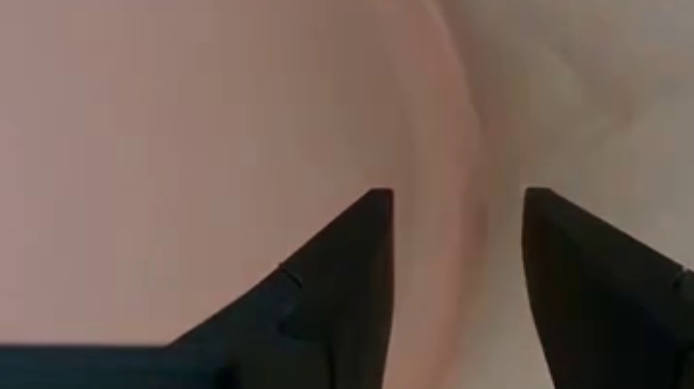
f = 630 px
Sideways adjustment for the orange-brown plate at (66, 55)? left: 7.5 cm
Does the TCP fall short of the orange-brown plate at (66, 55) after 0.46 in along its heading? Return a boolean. true
